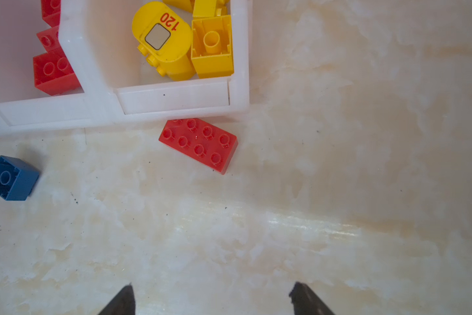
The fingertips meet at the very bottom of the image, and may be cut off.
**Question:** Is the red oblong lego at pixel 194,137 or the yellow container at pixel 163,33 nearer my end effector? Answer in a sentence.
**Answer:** I'd say the red oblong lego.

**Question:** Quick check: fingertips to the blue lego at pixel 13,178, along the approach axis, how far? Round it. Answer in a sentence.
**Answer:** It's 13 cm.

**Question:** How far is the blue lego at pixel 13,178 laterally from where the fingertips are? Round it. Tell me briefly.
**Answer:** Should be 20 cm left.

